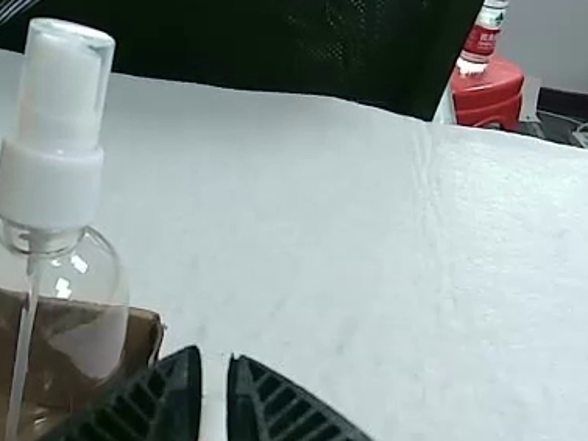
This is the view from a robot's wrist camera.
viewer distance to the spot at column 267, row 145 ... 40.5 cm
shallower of the spot at column 576, row 161 and the spot at column 540, row 271 ... the spot at column 540, row 271
closer: the spot at column 425, row 190 or the spot at column 289, row 282 ... the spot at column 289, row 282
estimated 3D distance, the spot at column 437, row 134 to the spot at column 425, row 190 ... 6.9 cm
nearest to cam (the spot at column 435, row 299|the spot at column 437, row 134) ... the spot at column 435, row 299
